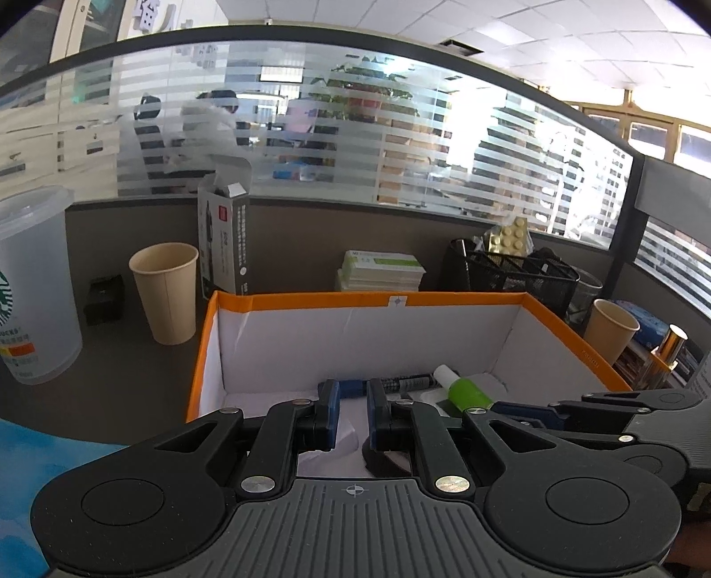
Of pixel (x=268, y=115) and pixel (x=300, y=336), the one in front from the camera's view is pixel (x=300, y=336).
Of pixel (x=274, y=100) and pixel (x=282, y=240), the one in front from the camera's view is pixel (x=274, y=100).
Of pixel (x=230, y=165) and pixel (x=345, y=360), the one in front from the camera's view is pixel (x=345, y=360).
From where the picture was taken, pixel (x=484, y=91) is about 13.6 inches away.
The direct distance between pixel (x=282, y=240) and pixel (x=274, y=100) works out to 6.9 inches.
